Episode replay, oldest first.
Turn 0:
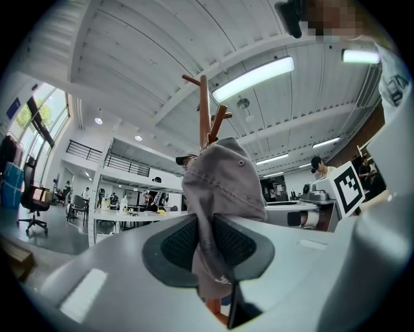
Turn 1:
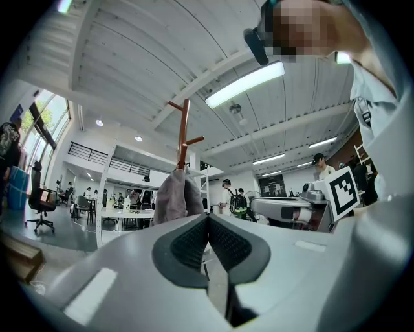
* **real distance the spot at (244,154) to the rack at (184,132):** 3.55 m
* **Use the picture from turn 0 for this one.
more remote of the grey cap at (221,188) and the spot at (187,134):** the spot at (187,134)
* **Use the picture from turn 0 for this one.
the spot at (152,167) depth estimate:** 1.70 m
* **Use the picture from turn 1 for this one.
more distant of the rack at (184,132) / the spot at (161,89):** the spot at (161,89)
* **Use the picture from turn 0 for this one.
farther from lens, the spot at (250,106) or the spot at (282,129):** the spot at (282,129)
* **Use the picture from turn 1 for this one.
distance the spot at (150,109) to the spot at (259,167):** 4.66 m
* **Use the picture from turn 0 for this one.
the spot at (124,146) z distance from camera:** 1.02 m
